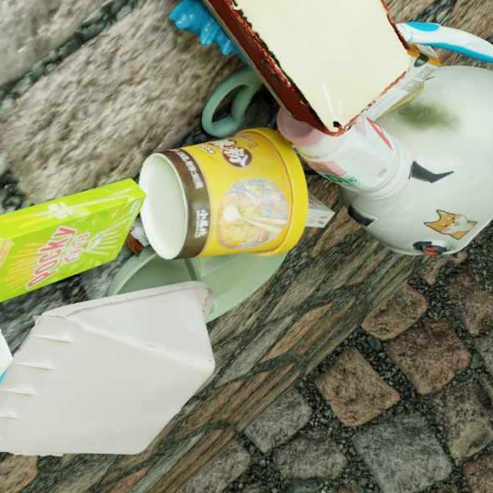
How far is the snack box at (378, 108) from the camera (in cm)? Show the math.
Edge pixels: (285, 138), (440, 62)
Physical size ≈ 16.4 cm
Apparent size = √((440 - 285)² + (138 - 62)²) = 173 px
Focal length ≈ 760 px
Distance = focal length · physical size / apparent size = 760 · 16.4 / 173 = 72.0 cm
